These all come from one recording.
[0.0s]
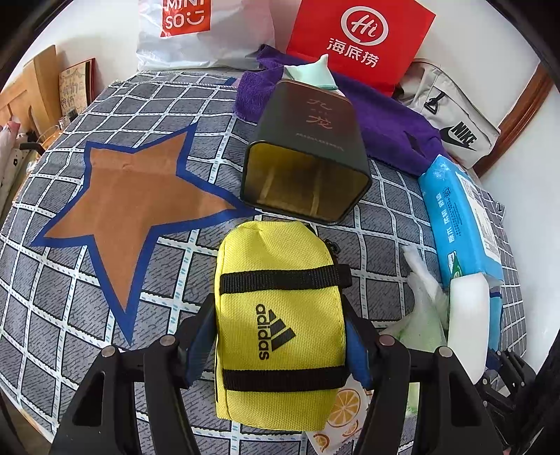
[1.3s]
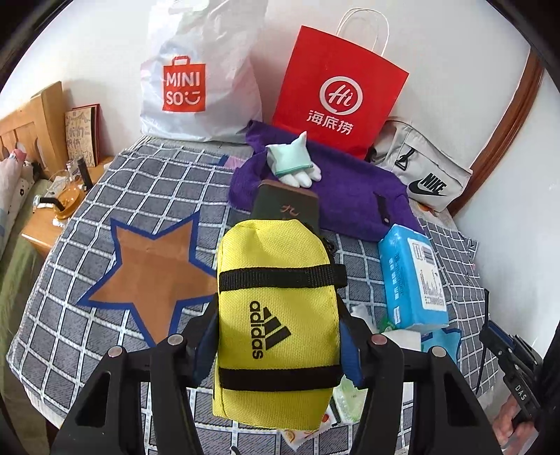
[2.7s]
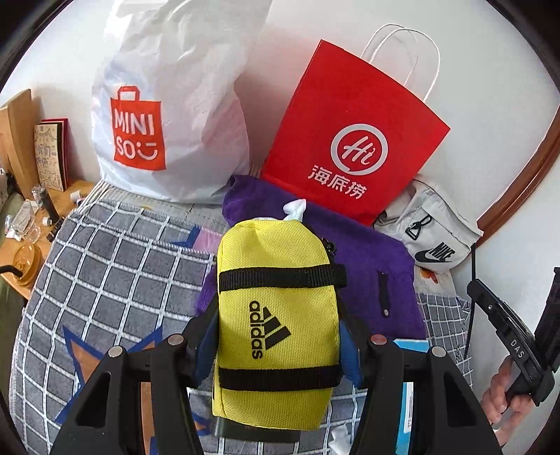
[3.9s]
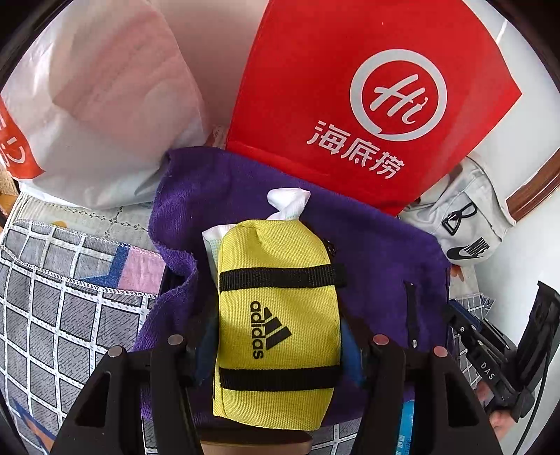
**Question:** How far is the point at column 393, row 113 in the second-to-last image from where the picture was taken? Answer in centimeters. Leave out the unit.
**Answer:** 21.6

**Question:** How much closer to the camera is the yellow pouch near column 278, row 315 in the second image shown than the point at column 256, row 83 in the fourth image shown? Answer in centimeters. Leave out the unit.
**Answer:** 3.3

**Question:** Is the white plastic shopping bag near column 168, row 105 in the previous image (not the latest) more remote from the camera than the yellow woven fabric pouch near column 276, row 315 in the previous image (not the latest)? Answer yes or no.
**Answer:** yes

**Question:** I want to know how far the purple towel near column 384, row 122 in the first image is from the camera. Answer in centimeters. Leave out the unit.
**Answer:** 30.2

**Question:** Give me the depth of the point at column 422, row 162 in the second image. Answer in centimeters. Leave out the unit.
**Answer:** 41.1

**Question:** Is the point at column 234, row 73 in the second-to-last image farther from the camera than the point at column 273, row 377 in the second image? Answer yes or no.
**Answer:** yes

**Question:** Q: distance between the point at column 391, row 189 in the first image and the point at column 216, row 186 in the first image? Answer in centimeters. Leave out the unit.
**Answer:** 18.7

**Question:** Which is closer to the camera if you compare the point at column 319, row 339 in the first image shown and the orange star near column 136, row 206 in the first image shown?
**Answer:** point at column 319, row 339 in the first image shown

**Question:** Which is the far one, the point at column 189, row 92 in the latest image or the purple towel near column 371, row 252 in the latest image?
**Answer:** purple towel near column 371, row 252 in the latest image

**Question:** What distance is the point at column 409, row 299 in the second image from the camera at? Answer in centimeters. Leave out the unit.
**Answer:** 23.1

